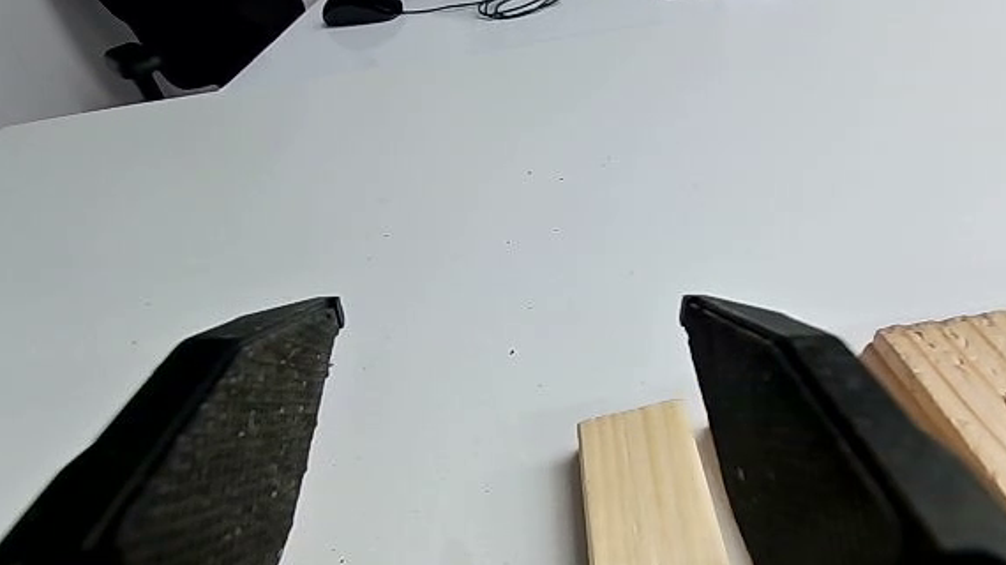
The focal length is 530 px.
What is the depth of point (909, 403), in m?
0.16
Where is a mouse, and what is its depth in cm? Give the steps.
Location: (355, 6)
Edge pixels: (323, 7), (403, 7)
Size in the image = 403 − 323 = 80 px
Physical size ≈ 11.3 cm
Depth = focal length × physical size ÷ size in the image = 530 × 11.3 ÷ 80 = 74.9 cm
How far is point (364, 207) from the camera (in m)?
0.35
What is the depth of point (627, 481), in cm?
15.2
